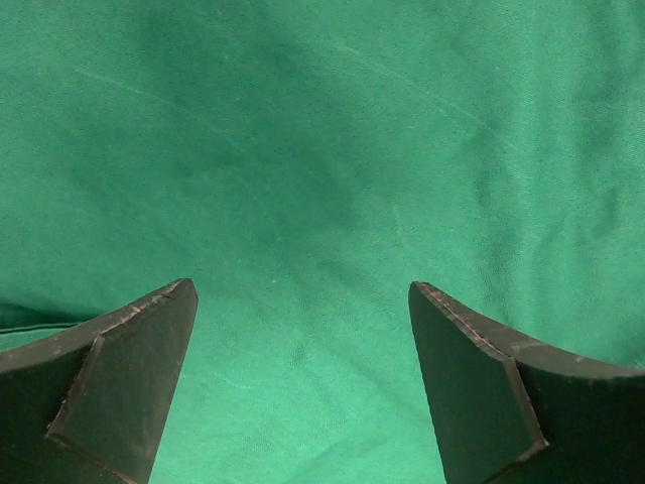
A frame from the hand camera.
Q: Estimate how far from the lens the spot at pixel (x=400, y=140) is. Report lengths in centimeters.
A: Depth: 17.9 cm.
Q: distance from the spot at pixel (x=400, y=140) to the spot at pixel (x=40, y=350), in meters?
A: I'd say 0.154 m.
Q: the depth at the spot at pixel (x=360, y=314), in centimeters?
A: 21.4 cm.
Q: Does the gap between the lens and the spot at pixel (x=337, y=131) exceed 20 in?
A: No.
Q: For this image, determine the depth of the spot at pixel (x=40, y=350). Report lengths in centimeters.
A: The spot at pixel (x=40, y=350) sits about 8.2 cm away.
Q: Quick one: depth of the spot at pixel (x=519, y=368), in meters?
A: Around 0.070 m.
